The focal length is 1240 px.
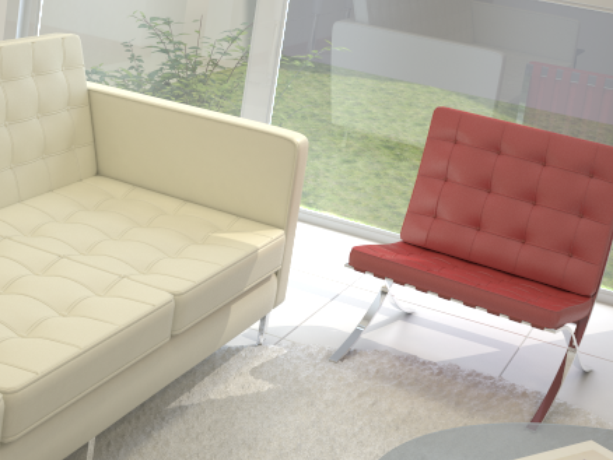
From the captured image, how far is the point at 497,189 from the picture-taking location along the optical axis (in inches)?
173

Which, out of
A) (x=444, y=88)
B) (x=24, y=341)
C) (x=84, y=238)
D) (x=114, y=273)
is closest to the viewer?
(x=24, y=341)

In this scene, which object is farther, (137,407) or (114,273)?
(137,407)

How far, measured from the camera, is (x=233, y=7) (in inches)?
221

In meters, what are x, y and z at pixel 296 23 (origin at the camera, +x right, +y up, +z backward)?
(-0.04, 0.93, -5.52)

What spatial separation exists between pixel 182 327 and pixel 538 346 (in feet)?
5.72

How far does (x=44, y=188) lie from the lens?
3.97m

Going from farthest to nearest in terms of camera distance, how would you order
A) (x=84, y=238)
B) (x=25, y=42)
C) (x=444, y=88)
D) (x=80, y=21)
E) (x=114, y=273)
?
(x=80, y=21), (x=444, y=88), (x=25, y=42), (x=84, y=238), (x=114, y=273)

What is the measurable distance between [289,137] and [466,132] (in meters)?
0.77

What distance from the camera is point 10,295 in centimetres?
315

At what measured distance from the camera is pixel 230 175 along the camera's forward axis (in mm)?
4097

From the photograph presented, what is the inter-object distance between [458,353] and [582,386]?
1.40 ft

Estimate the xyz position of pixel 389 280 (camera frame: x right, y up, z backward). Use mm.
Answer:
(263, -156, -4067)

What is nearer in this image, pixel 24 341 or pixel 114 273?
pixel 24 341

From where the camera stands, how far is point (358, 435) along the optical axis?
147 inches

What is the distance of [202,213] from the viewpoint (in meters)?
4.08

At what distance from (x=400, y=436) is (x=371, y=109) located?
2.06 metres

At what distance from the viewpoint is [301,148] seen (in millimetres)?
4014

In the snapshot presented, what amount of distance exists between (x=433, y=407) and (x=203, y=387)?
722 millimetres

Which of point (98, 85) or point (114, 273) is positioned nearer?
point (114, 273)

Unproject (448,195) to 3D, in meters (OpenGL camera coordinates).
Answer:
(0.50, 0.13, -4.46)

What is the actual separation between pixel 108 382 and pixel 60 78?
1330 millimetres

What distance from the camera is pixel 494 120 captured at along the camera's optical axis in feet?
14.5
